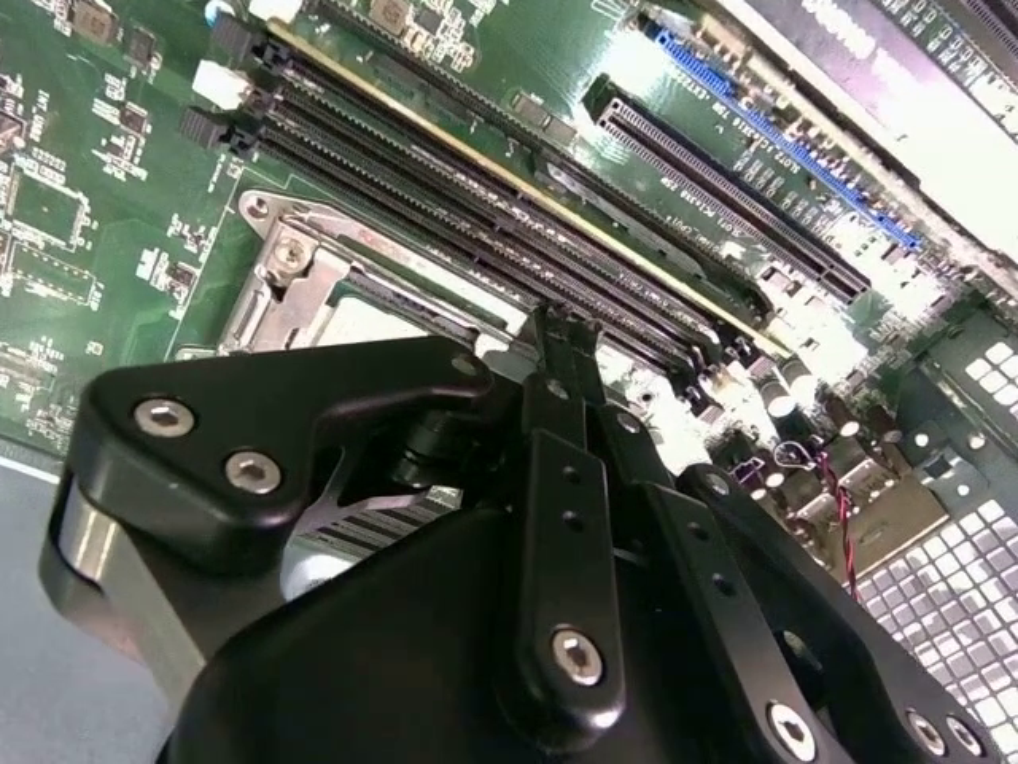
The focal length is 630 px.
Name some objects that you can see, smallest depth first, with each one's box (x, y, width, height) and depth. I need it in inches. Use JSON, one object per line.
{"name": "black memory slot", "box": [592, 89, 278, 215], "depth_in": 5.7}
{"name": "black memory slot", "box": [259, 129, 430, 242], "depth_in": 6.3}
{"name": "black memory slot", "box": [274, 88, 435, 256], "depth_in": 6.4}
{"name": "green circuit board", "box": [0, 0, 958, 454], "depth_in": 6.4}
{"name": "black expansion slot", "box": [213, 2, 560, 324], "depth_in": 6.6}
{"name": "perforated metal panel", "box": [859, 501, 159, 263], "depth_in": 7.0}
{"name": "red wire", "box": [819, 454, 40, 146], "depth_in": 7.4}
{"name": "cylindrical capacitor", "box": [781, 358, 37, 48], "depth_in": 7.5}
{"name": "cylindrical capacitor", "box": [759, 376, 36, 43], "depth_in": 7.6}
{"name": "cylindrical capacitor", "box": [824, 395, 37, 43], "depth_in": 7.8}
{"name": "cylindrical capacitor", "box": [864, 403, 39, 41], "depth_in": 8.0}
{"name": "cylindrical capacitor", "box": [754, 449, 32, 40], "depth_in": 8.2}

